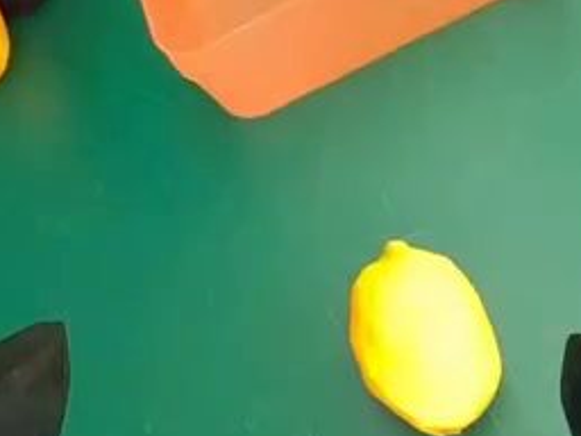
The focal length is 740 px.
Please say whether the lemon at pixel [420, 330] is too wide for gripper fingers that open to 0.027 m.
A) Yes
B) No
A)
With the wrist camera held in place, toward which side should the lemon be moved to centre it horizontally in the image?
A) left
B) right
A)
